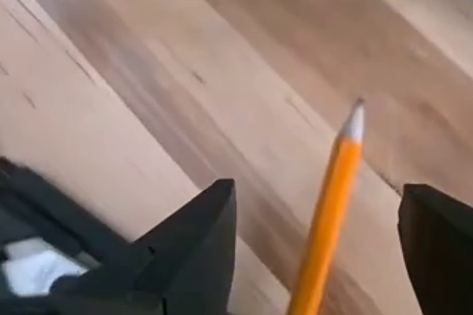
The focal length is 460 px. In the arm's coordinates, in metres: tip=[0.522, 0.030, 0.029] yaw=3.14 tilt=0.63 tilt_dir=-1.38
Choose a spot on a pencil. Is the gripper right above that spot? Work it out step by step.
Pencil: pixel (326, 231)
Where the gripper would land: (327, 203)
Gap right in the picture ≈ 0.000 m
Gap up in the picture ≈ -0.008 m
Picture right, in the arm's axes = (cos(yaw), sin(yaw)) = (cos(3.14), sin(3.14)) = (-1.000, 0.002)
Picture up, in the arm's axes = (-sin(yaw), cos(yaw)) = (-0.002, -1.000)
Move = gap right * picture right + gap up * picture up = 0.000 * (-1.000, 0.002) + (-0.008) * (-0.002, -1.000) = (0.000, 0.008) m
New position = tip + move = (0.522, 0.030) + (0.000, 0.008) = (0.522, 0.038) m
Length of the move = sqrt(0.000^2 + 0.008^2) = 0.008 m
Lined up (within 0.02 m)? 0.008 < 0.02, so yes
